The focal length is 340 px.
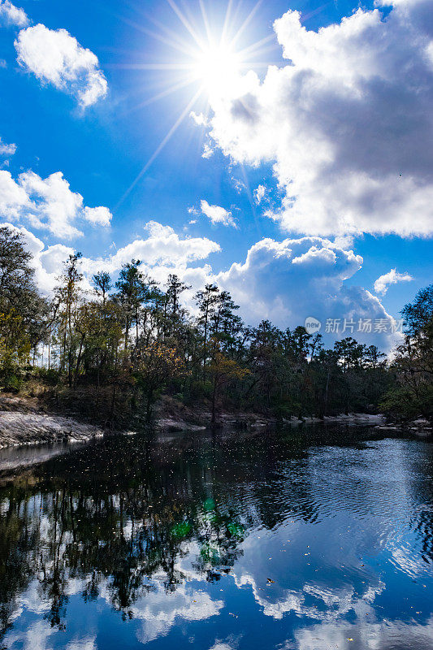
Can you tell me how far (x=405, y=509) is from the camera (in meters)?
15.4

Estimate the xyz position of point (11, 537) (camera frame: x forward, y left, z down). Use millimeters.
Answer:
(10867, 6496, 6741)

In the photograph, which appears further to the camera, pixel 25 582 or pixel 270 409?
pixel 270 409

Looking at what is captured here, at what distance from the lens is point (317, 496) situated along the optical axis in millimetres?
17109

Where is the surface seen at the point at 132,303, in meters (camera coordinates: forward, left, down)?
(56.66, 13.84, -3.56)

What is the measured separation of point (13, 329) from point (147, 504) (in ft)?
80.8

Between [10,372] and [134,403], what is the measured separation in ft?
57.6

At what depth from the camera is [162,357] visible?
4656 cm

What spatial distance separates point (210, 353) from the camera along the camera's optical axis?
59.6 meters

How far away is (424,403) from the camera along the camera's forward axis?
43.7 metres

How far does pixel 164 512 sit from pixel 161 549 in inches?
145

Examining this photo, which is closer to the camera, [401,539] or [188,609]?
[188,609]

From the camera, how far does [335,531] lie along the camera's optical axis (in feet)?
41.4

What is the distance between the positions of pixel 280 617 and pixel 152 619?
2.78 meters

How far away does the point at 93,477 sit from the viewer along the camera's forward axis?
1970 cm

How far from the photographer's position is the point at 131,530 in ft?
39.2

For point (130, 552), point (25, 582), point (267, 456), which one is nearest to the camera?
point (25, 582)

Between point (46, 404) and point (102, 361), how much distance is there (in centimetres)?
1168

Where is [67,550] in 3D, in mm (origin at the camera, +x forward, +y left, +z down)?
(10156, 4409, 6686)

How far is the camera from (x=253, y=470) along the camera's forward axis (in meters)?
23.2

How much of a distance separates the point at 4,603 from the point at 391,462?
89.0ft

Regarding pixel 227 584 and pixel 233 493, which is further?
pixel 233 493

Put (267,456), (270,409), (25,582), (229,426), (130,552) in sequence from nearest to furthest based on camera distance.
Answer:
1. (25,582)
2. (130,552)
3. (267,456)
4. (229,426)
5. (270,409)
